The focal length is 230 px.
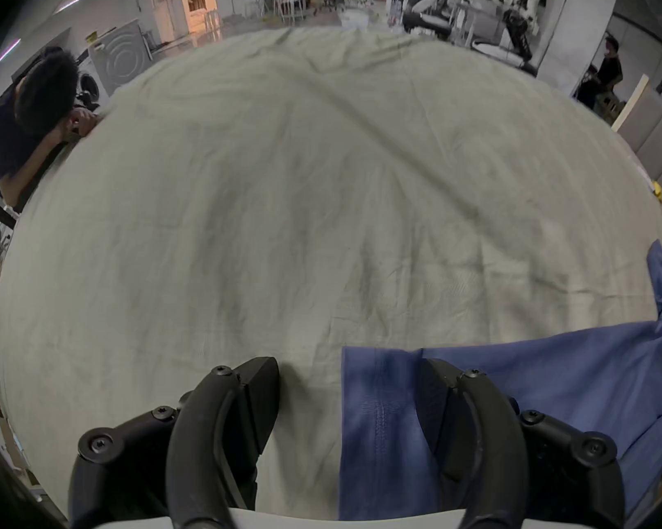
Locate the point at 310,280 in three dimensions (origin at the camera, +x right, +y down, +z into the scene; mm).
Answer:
(-11, 8, 123)

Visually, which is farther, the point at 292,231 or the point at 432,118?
the point at 432,118

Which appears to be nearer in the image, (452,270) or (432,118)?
(452,270)

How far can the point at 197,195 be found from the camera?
0.501 ft

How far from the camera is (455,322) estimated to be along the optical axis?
110mm

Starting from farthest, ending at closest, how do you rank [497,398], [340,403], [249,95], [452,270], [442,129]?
[249,95]
[442,129]
[452,270]
[340,403]
[497,398]

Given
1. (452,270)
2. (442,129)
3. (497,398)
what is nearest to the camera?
(497,398)

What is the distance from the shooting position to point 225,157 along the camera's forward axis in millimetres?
169

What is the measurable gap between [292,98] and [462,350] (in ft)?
0.899

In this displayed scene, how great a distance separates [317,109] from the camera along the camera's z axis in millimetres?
195

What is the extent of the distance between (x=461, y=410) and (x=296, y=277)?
98mm

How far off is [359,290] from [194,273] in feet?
0.323

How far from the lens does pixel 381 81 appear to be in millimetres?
231

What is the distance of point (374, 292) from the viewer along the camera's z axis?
0.118 metres

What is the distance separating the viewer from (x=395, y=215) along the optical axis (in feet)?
0.456

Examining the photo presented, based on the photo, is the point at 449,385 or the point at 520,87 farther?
the point at 520,87

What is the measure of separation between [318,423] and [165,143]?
0.936 ft

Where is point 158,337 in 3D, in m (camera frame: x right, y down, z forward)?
(-0.103, 0.043, 0.111)

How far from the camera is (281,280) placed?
124mm

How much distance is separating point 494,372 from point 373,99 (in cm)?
26.7

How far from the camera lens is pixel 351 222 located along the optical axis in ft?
0.450

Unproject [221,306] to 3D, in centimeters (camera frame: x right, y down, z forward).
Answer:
(-6.0, 2.3, 11.8)

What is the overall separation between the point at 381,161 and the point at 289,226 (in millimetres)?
85
